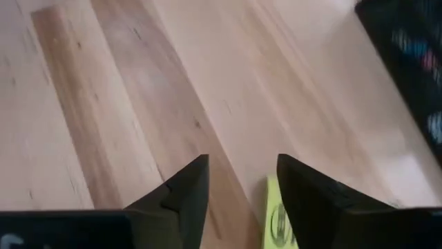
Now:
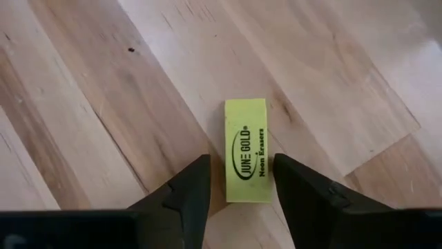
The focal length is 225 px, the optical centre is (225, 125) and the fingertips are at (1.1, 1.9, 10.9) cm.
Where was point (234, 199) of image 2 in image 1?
out of view
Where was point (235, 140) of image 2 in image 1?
[274, 213]
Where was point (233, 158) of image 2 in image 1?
[271, 227]
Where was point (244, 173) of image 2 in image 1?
[279, 241]
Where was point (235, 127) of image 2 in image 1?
[275, 202]
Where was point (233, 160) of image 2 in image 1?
[271, 230]
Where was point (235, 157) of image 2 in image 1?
[273, 227]
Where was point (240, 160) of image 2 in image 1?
[277, 231]
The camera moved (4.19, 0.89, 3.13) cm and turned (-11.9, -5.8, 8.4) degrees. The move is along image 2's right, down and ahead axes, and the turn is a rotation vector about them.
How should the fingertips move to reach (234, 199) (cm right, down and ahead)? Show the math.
In image 1: out of view, so can't triangulate
Estimated depth ≈ 10.0 cm
Right of the camera = (x − centre x) × depth / focal length = (234 − 225) × 10.0 / 225 = 0.4 cm
Down from the camera = (y − centre y) × depth / focal length = (199 − 125) × 10.0 / 225 = 3.3 cm
From the fingertips = (right, down, depth) − fingertips = (0.4, 3.3, 10.0) − (1.1, 1.9, 10.9) = (-0.7, 1.4, -0.9) cm
Would closing now pinch that exact spot? maybe
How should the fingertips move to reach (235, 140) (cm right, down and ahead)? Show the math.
In image 1: (274, 213)
Lens distortion: small
Corrected for the turn = (274, 213) rotated by (11.9, 5.8, -8.4) degrees = (304, 155)
Shift in x = 304 − 235 = 69 px
Pixels from centre = 304 − 225 = 79 px
Depth = (focal length × move right − pixels from centre × move ahead) / shift = (225 × 4.19 − 79 × 3.13) / 69 = (942.75 − 247.27) / 69 = 695.48 / 69 = 10.1 cm
Right of the camera = (x − centre x) × depth / focal length = (235 − 225) × 10.1 / 225 = 0.4 cm
Down from the camera = (y − centre y) × depth / focal length = (140 − 125) × 10.1 / 225 = 0.7 cm
From the fingertips = (right, down, depth) − fingertips = (0.4, 0.7, 10.1) − (1.1, 1.9, 10.9) = (-0.7, -1.2, -0.8) cm
Would closing now pinch that exact spot? maybe
